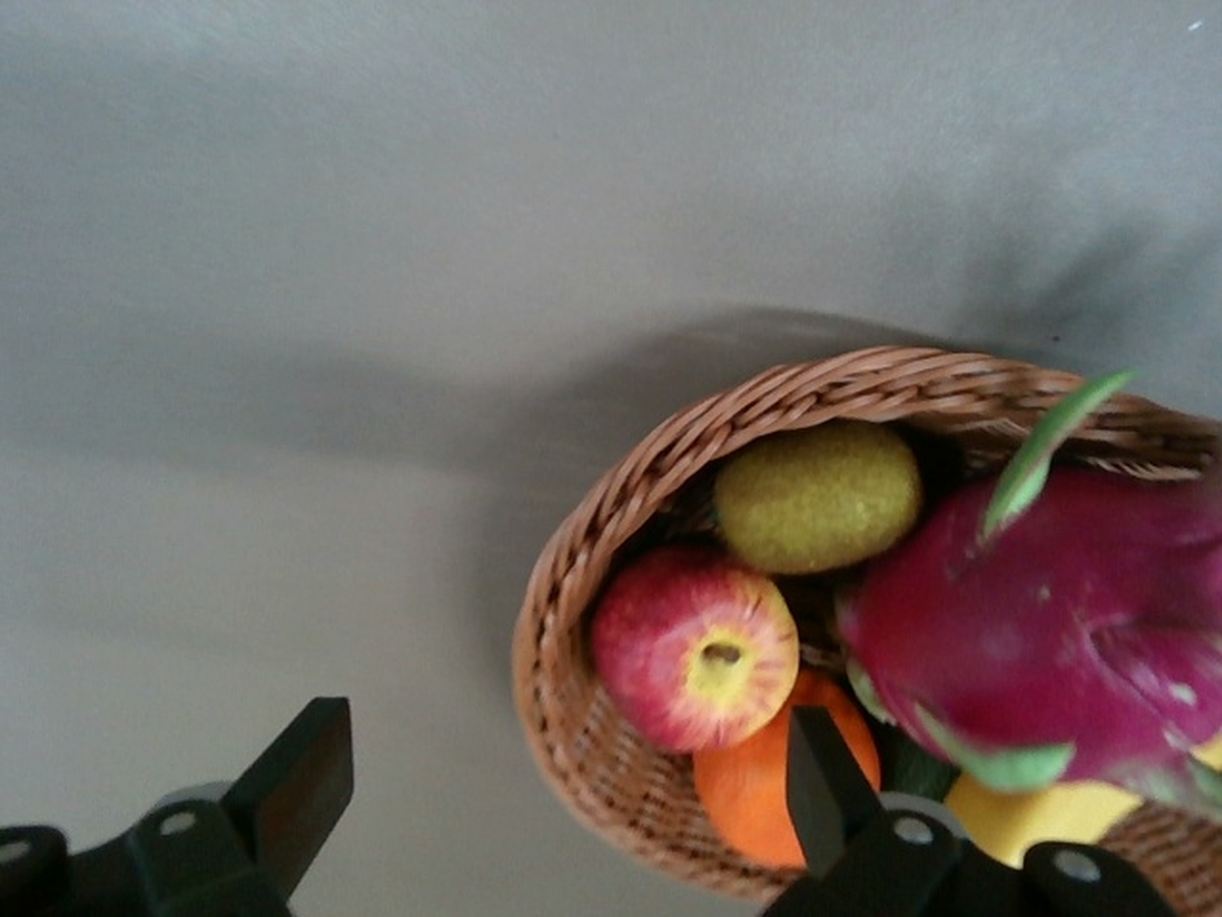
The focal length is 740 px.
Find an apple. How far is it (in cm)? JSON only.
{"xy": [694, 631], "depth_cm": 23.8}
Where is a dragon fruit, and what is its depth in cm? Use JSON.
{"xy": [1037, 635], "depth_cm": 19.7}
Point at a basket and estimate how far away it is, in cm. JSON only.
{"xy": [631, 791], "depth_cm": 29.9}
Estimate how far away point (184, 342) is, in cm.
28.1
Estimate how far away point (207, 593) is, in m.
0.328
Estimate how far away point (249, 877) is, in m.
0.086
